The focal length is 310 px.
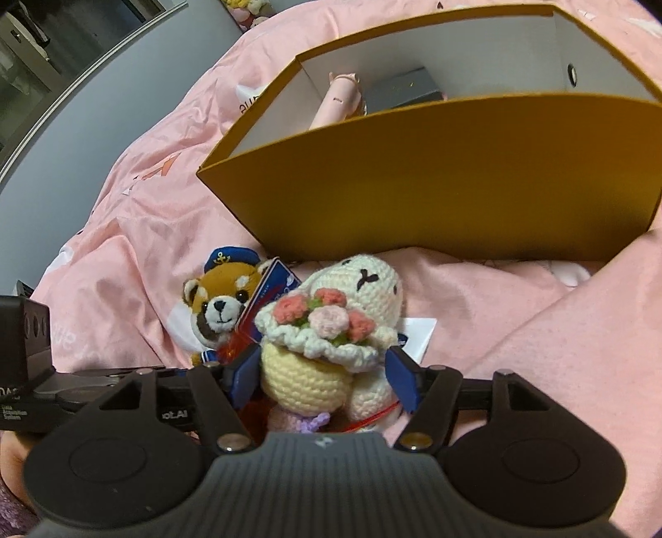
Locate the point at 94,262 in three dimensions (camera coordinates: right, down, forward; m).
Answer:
(-0.243, -0.017, 0.258)

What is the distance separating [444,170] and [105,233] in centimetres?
35.1

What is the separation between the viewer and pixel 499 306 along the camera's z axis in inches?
5.81

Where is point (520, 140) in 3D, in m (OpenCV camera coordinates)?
(0.086, -0.061, 0.107)

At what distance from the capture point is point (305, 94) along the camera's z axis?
30.3cm

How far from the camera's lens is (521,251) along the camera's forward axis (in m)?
0.162

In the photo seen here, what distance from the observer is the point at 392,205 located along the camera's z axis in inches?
6.80

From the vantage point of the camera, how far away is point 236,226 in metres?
0.276

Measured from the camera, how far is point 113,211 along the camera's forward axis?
326mm

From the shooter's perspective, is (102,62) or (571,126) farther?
(102,62)

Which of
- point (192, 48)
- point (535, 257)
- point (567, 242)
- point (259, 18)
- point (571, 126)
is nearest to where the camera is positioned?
point (571, 126)

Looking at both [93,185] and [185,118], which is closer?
[185,118]

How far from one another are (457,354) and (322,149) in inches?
5.03

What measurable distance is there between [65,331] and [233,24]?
219.1 centimetres

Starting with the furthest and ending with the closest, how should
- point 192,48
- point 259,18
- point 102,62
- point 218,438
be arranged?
point 259,18, point 192,48, point 102,62, point 218,438

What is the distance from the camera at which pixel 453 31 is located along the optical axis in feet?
0.686

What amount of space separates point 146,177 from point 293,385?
0.472 m

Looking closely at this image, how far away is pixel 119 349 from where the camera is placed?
0.706 ft

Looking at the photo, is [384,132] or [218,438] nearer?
[218,438]

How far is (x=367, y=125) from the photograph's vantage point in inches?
5.17

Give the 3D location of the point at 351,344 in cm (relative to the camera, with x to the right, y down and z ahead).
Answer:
(0.9, 2.5, 11.7)

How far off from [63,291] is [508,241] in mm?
386

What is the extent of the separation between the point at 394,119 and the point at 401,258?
0.098 meters
